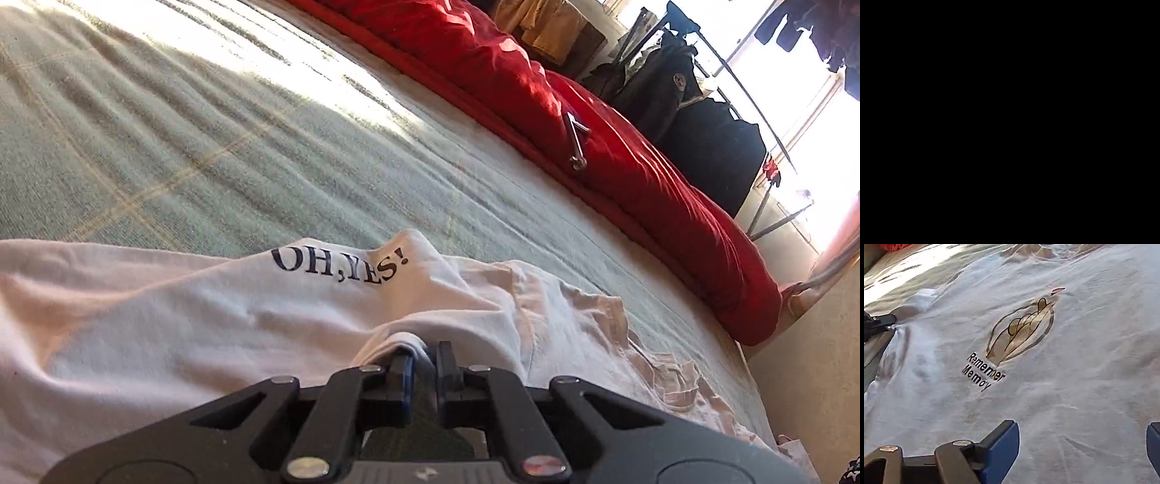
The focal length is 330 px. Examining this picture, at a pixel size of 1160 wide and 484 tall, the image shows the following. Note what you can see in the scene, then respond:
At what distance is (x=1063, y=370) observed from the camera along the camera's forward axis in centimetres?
26.4

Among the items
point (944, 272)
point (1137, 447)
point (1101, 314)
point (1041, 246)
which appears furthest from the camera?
point (944, 272)

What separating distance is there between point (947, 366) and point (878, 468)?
281 mm

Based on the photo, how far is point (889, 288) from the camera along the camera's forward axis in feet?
2.646

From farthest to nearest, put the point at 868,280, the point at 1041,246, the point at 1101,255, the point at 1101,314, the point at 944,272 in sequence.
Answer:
the point at 868,280
the point at 944,272
the point at 1041,246
the point at 1101,255
the point at 1101,314

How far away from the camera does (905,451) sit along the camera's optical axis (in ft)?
0.999

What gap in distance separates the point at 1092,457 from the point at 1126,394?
4.9 cm

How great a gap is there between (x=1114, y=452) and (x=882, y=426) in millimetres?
267

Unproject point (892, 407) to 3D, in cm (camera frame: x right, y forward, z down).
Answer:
(-14.0, 37.3, 5.0)

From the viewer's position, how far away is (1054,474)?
20.6cm

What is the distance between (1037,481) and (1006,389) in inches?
3.82

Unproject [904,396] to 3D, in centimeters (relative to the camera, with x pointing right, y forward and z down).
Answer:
(-12.5, 37.3, 3.7)

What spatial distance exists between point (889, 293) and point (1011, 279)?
0.439m

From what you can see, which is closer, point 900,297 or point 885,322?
point 885,322

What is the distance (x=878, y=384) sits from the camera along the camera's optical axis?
434 mm

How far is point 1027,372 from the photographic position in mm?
288

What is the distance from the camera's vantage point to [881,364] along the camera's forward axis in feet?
1.495

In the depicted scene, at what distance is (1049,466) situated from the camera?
21.2 centimetres

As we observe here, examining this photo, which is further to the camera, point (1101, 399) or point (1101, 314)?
point (1101, 314)

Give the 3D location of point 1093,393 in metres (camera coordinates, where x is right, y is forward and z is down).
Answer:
(0.057, 0.232, 0.021)

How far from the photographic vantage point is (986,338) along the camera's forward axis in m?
0.363

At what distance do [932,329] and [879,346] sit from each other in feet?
0.396

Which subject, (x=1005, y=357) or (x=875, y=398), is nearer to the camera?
(x=1005, y=357)
